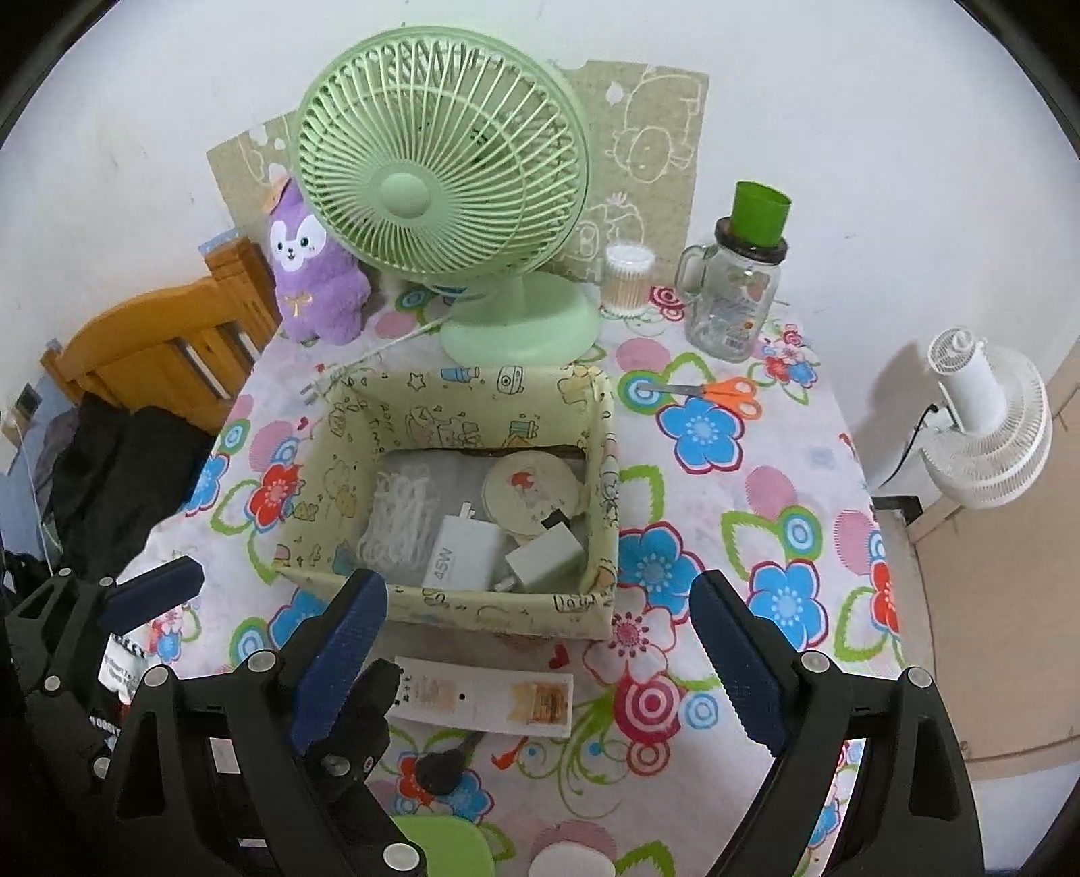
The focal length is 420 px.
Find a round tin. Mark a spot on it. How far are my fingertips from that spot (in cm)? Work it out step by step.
Where the fingertips would meet: pixel (540, 576), depth ≈ 12.9 cm
Round tin: pixel (530, 488), depth ≈ 31.5 cm
Forward = object depth - fingertip depth = 31.5 - 12.9 = 18.6 cm
Right of the fingertips ≈ -0.6 cm
Down from the fingertips ≈ -1.6 cm
Total distance = √(forward² + right² + down²) = √(18.6² + (-0.6)² + (-1.6)²) = 18.7 cm
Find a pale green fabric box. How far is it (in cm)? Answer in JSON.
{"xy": [582, 607], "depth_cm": 18.9}
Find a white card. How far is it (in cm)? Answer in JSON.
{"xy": [486, 695], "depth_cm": 23.4}
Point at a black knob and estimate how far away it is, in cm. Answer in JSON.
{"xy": [439, 768], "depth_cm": 21.8}
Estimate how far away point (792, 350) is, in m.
0.41
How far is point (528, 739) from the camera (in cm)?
23.3
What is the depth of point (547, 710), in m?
0.23
